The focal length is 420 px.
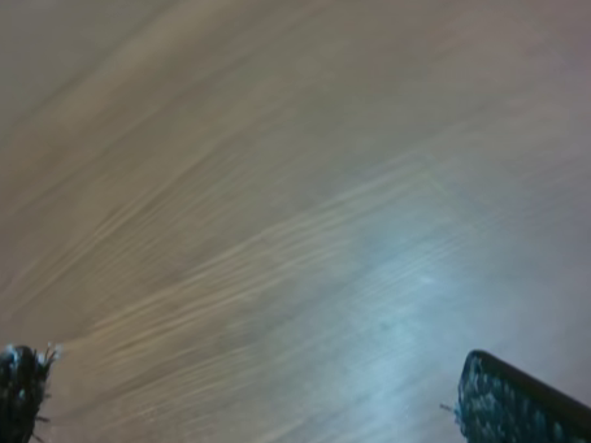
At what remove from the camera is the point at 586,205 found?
314 mm

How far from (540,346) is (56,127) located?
620 millimetres

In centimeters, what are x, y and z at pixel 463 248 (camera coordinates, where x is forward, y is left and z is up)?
(33.5, -12.7, -2.1)

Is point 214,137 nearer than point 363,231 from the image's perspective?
No

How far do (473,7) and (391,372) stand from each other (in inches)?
12.88

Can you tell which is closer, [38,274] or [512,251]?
[512,251]

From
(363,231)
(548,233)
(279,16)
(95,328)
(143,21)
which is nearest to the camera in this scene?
(548,233)

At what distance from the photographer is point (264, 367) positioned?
361mm

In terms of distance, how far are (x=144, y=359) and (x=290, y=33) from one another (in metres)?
0.378

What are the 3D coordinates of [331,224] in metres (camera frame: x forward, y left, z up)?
(0.378, -0.031, -0.002)

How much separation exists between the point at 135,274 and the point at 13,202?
0.888ft

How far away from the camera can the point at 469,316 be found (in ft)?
1.046

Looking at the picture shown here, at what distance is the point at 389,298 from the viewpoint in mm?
342

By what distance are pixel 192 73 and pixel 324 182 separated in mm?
236

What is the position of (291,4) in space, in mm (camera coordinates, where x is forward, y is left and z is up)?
(477, 5, 247)

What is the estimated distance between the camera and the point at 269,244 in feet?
1.295

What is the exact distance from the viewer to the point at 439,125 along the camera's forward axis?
37.1cm

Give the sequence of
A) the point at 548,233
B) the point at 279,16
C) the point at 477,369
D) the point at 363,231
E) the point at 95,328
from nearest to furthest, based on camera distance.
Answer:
1. the point at 477,369
2. the point at 548,233
3. the point at 363,231
4. the point at 95,328
5. the point at 279,16

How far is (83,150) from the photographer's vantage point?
0.537 m

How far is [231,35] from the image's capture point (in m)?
0.498

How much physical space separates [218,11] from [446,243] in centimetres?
39.7

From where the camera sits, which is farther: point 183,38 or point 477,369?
point 183,38

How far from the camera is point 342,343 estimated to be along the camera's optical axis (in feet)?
1.131
